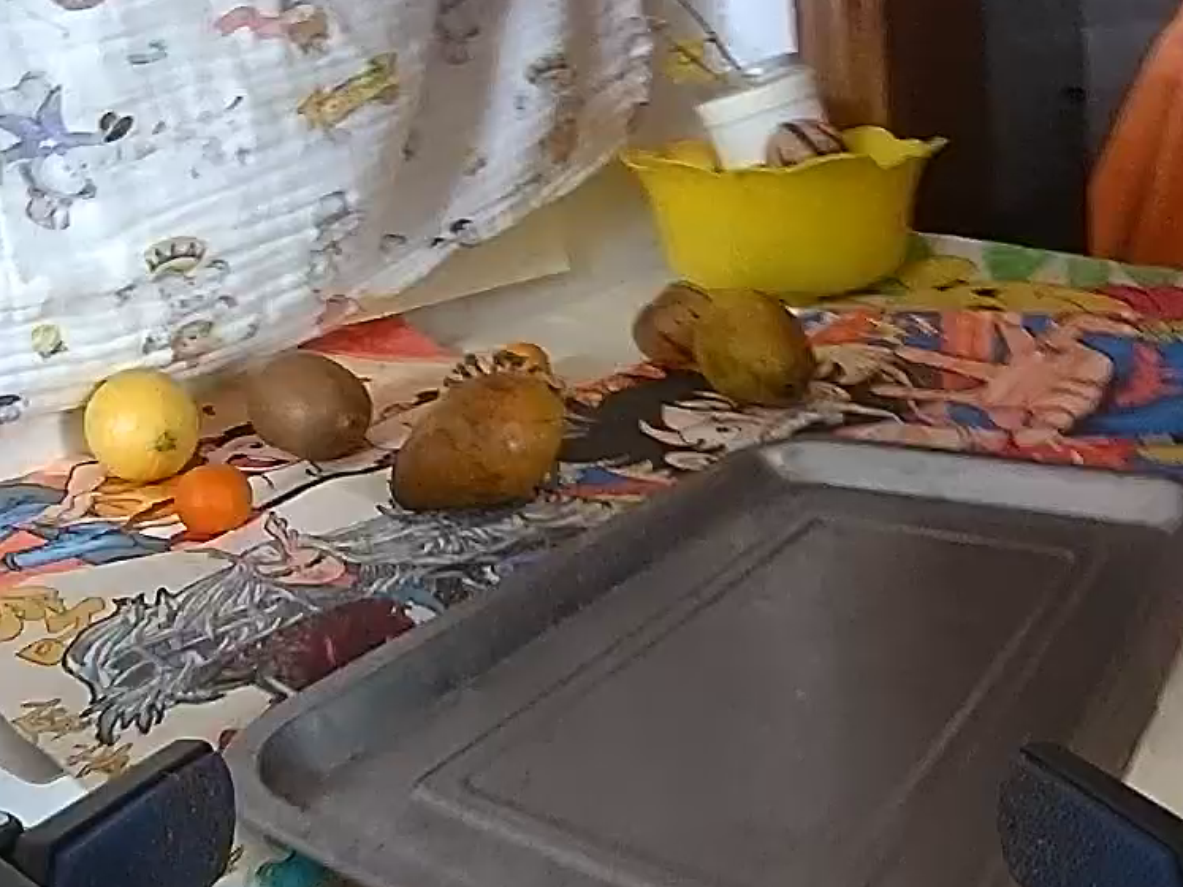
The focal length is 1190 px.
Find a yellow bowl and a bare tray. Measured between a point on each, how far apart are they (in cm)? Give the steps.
Yellow bowl: pixel (825, 228), depth ≈ 73.3 cm
Bare tray: pixel (702, 764), depth ≈ 29.7 cm
Offset across the image ≈ 25.3 cm
Depth offset = 73.3 − 29.7 = 43.6 cm
Distance = √(offset across the image² + depth offset²) = √(25.3² + 43.6²) = 50.4 cm
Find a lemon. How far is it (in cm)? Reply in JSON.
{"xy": [140, 422], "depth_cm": 52.4}
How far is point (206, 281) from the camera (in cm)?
57.0
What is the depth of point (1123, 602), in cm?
34.6
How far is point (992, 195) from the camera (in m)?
1.067
